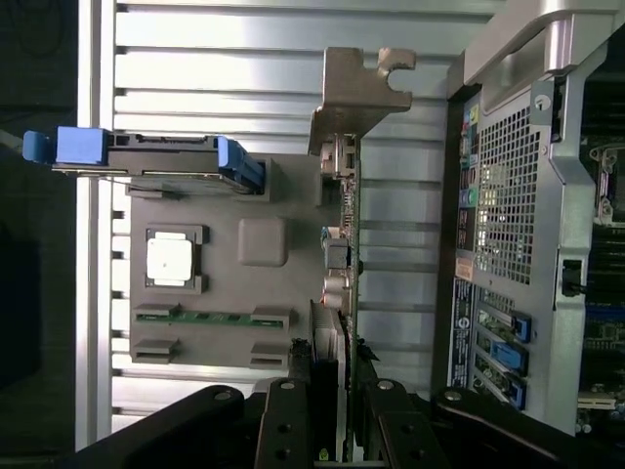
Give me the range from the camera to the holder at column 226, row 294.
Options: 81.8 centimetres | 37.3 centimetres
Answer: 37.3 centimetres
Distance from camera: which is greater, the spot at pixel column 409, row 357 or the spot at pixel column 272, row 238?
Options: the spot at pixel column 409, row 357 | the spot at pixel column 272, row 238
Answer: the spot at pixel column 409, row 357
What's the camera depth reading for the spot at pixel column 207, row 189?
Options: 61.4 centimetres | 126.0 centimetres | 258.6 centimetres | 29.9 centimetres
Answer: 29.9 centimetres
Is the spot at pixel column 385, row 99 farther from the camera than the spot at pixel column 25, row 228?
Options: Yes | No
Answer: No
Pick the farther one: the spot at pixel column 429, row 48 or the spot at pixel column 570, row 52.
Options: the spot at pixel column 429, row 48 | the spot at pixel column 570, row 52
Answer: the spot at pixel column 429, row 48
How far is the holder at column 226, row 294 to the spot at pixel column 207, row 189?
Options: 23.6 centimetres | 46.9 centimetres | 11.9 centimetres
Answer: 11.9 centimetres
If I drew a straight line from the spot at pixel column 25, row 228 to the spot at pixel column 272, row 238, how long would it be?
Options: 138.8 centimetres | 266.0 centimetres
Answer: 138.8 centimetres
